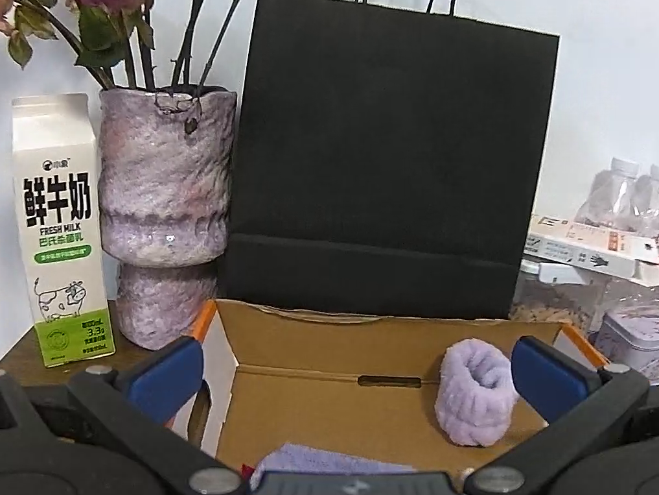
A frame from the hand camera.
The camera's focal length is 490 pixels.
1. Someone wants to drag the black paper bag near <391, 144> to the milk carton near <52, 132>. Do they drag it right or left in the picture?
Left
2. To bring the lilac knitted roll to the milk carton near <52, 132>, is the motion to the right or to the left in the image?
Left
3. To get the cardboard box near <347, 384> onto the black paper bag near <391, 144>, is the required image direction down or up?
Up
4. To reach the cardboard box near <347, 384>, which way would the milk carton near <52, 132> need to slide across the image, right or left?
Right
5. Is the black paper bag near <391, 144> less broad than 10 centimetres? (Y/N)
N
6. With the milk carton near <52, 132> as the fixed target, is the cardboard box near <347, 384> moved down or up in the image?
Up
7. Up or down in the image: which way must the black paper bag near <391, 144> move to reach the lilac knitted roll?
Down
